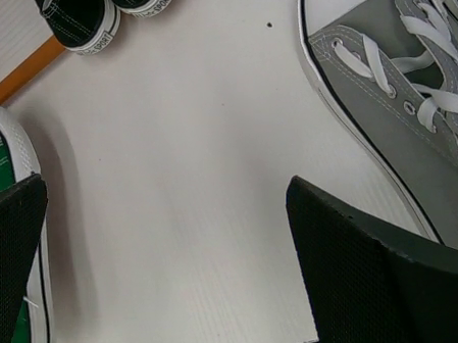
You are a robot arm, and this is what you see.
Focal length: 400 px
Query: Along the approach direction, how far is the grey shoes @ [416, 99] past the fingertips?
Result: 0.078 m
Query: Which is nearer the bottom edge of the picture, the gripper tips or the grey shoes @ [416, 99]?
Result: The gripper tips
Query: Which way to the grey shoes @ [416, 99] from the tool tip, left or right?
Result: Right
